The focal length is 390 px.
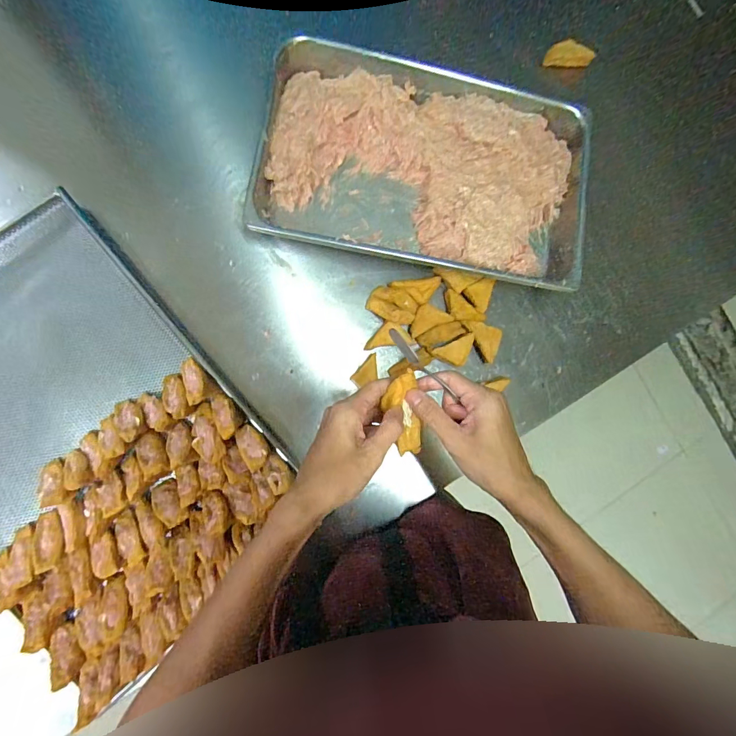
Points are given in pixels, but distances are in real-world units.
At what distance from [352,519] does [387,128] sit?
0.64 metres

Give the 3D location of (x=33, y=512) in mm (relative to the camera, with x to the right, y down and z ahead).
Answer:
(-499, 216, 578)

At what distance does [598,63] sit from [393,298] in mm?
602

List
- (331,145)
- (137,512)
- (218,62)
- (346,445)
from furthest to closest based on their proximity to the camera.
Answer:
(218,62)
(331,145)
(137,512)
(346,445)

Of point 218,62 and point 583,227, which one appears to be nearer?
point 583,227

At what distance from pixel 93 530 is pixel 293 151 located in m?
0.62

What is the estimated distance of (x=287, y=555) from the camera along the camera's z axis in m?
0.33

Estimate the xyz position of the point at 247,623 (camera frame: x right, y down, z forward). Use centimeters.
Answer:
(-9.9, 20.9, 31.6)

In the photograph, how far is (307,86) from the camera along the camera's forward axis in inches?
24.32

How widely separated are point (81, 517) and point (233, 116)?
3.627 feet

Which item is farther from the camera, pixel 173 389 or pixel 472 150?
pixel 472 150

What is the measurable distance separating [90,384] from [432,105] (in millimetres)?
749

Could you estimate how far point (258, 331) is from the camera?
63.1 cm

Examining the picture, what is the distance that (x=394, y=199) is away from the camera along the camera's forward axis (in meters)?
0.67

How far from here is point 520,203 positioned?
2.124 ft

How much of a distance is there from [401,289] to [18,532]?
67.3cm

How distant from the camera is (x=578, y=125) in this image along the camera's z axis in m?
0.68

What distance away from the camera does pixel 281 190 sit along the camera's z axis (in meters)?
0.61

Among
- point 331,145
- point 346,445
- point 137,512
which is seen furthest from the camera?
point 331,145

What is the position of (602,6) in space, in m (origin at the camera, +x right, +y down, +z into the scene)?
(0.405, -0.624, 0.668)

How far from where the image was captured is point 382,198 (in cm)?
66.7

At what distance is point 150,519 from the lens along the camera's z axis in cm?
55.1
